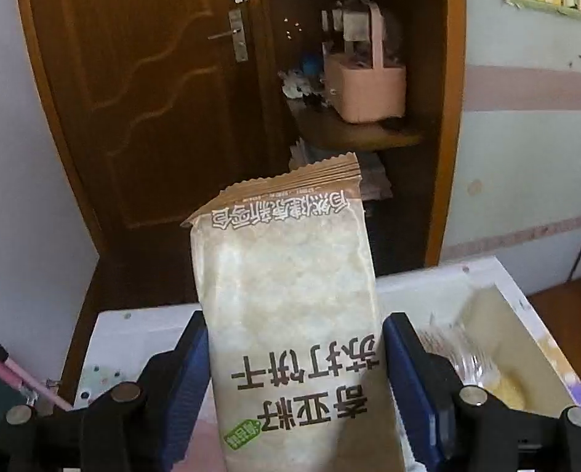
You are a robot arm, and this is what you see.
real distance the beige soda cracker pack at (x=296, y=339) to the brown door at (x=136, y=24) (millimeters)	1375
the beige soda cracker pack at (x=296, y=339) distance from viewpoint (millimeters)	109
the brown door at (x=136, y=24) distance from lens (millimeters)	1106
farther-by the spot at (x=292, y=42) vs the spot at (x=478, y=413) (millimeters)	1153
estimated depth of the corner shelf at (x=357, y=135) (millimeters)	915
